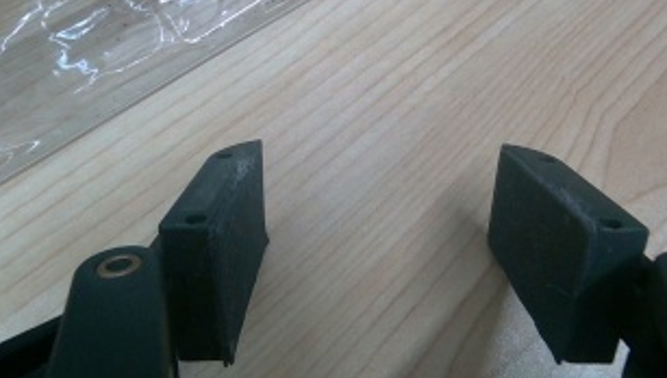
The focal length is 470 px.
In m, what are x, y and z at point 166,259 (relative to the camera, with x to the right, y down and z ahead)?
(-0.024, 0.010, 0.069)

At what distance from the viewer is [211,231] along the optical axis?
2.71 inches

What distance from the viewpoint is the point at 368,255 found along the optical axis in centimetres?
10.8

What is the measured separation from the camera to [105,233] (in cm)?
11.1

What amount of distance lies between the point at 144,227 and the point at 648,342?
0.327ft

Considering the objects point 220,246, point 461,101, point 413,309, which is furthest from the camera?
point 461,101

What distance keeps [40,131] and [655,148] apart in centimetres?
16.1

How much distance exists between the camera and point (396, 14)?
0.465 feet

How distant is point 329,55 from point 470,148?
48 millimetres

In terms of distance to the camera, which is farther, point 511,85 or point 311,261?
point 511,85

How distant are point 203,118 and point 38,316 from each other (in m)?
0.06

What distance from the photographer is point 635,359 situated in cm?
6.4

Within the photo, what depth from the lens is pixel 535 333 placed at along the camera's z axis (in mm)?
101

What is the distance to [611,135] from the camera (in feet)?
0.40

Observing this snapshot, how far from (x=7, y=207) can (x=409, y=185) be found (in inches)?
3.84

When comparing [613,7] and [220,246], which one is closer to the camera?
[220,246]

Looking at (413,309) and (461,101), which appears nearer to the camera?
(413,309)

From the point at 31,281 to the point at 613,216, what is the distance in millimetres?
116

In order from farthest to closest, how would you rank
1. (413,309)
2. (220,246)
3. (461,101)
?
(461,101)
(413,309)
(220,246)

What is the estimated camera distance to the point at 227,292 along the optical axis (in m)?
0.07

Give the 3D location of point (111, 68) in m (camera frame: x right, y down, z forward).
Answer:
(-0.063, -0.034, 0.133)

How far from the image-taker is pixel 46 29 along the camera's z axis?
0.14 m

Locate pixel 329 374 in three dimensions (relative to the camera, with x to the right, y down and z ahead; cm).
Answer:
(-0.1, 3.8, 9.8)
